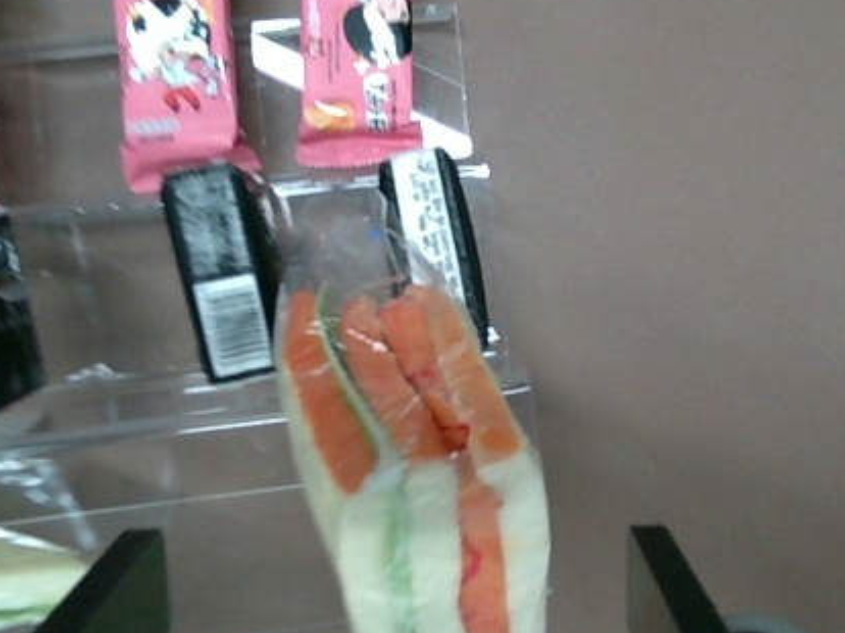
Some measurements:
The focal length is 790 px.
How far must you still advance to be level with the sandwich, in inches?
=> ~0.3in
